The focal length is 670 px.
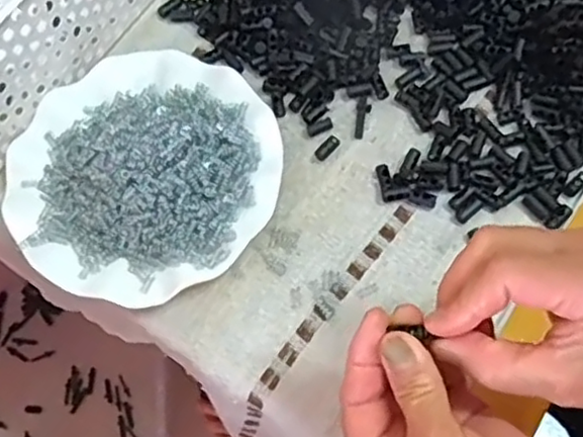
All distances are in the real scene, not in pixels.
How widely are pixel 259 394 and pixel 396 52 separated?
267 mm

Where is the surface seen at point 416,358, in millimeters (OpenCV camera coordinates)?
(58, 65, 309)

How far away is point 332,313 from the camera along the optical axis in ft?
1.383

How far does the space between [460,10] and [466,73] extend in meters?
0.052

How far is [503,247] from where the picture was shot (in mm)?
299

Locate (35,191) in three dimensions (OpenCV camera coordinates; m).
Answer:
(-0.173, -0.018, 0.455)

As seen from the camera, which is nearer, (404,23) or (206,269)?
(206,269)

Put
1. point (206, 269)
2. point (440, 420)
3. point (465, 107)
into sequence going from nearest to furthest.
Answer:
point (440, 420), point (206, 269), point (465, 107)

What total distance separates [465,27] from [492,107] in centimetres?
6.5

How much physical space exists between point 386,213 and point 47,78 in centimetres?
25.9

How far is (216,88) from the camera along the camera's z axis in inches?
18.70

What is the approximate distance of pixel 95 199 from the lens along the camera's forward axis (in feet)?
1.414

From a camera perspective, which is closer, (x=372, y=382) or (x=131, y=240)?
(x=372, y=382)

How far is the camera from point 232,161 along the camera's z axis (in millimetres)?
442

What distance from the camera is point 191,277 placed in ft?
1.367

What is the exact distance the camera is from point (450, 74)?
1.581 ft

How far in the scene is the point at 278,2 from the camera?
491 millimetres

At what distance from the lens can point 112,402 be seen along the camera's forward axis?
2.936ft

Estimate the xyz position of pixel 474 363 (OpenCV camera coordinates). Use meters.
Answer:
(0.083, 0.066, 0.303)

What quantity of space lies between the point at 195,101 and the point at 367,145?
0.408ft

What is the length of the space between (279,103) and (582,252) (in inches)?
10.18

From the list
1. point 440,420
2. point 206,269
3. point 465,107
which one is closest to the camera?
point 440,420
